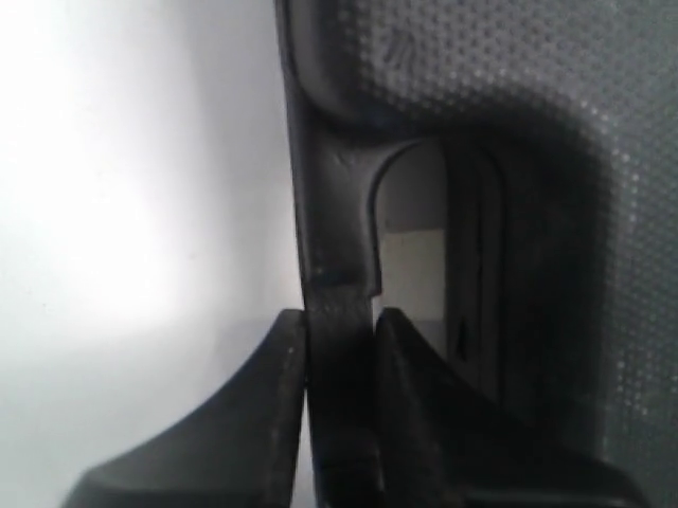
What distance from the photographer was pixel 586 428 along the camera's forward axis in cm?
9.5

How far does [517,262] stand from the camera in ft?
0.324

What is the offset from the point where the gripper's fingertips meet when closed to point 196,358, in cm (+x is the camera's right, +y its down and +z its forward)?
(-4.0, 0.3, 2.4)

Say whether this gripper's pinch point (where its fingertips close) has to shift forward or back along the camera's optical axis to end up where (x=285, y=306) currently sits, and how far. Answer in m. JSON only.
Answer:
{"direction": "forward", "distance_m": 0.026}

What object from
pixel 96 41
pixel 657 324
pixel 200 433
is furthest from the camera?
pixel 96 41

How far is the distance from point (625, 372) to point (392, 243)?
0.205 ft

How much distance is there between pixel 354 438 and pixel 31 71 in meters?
0.110

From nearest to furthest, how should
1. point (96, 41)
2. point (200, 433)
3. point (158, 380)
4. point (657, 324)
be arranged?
point (200, 433) < point (657, 324) < point (96, 41) < point (158, 380)

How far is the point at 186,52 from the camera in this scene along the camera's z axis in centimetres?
12.6

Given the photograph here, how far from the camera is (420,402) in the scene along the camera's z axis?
7.8 cm

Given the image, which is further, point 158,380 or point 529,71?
point 158,380

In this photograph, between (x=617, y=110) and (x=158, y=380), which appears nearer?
(x=617, y=110)

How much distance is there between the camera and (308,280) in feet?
0.342

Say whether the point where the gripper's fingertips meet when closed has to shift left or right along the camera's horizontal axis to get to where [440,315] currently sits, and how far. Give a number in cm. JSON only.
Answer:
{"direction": "right", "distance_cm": 2.7}

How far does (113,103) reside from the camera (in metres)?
0.125

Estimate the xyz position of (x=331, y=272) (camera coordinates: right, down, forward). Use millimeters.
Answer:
(-1, 8, 104)

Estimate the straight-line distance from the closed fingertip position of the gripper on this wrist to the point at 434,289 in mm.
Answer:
38

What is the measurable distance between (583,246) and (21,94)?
0.123 metres

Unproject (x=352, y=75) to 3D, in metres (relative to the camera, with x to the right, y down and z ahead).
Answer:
(0.002, -0.023, 0.077)

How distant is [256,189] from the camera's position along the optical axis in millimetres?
136

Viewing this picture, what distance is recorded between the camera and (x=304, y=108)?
93 millimetres

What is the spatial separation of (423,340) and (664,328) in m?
0.041

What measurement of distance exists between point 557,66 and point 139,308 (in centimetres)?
11.3

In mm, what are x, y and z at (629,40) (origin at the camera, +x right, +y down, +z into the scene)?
(43, -28, 77)

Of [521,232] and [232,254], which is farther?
[232,254]

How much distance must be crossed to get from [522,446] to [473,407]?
0.012m

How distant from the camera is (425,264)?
0.463 feet
